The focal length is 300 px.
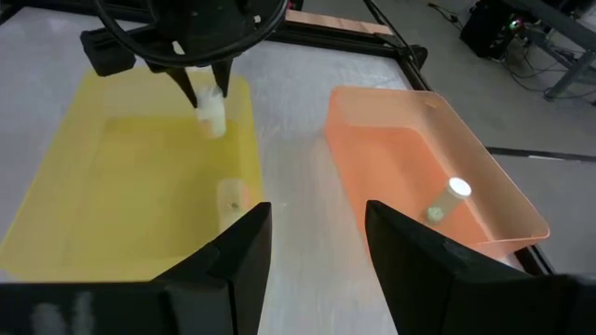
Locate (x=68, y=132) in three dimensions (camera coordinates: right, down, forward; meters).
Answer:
(-0.224, -0.032, 0.292)

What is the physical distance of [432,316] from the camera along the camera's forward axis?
6.9 centimetres

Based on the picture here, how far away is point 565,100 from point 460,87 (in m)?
1.08

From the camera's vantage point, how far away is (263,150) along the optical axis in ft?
1.34

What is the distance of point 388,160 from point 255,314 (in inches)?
15.27

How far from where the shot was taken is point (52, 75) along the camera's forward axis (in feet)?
1.42

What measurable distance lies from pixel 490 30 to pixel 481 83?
73.9cm

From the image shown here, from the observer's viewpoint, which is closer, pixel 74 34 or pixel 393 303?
pixel 393 303

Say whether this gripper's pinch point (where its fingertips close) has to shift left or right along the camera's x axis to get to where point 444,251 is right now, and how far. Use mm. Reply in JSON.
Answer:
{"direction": "right", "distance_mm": 24}

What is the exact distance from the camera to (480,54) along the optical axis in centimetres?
305.6

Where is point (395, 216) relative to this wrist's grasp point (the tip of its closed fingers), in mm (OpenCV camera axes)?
(20, -3, -16)

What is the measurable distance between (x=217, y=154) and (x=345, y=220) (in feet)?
0.59

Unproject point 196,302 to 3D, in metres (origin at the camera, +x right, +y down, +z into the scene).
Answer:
(-0.015, 0.021, 0.045)

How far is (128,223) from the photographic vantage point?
11.83 inches

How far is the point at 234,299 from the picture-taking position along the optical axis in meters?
0.06

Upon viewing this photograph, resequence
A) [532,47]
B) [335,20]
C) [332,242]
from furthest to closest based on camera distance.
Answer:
1. [532,47]
2. [335,20]
3. [332,242]

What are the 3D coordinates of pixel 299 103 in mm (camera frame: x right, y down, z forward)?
(3, -102, 498)

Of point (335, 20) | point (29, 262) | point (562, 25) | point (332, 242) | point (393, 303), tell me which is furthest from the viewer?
point (562, 25)

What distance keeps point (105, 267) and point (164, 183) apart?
0.339 feet

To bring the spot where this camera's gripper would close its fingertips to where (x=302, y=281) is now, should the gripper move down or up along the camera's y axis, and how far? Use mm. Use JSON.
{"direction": "down", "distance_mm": 95}

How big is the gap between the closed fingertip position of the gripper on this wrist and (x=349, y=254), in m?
0.23

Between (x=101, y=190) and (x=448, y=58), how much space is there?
10.501 feet

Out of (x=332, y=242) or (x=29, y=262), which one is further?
(x=332, y=242)

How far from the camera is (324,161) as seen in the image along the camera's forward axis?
1.365 ft

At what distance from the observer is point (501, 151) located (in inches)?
79.16

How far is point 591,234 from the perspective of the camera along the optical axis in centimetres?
165.1

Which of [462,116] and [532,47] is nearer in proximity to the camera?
[462,116]
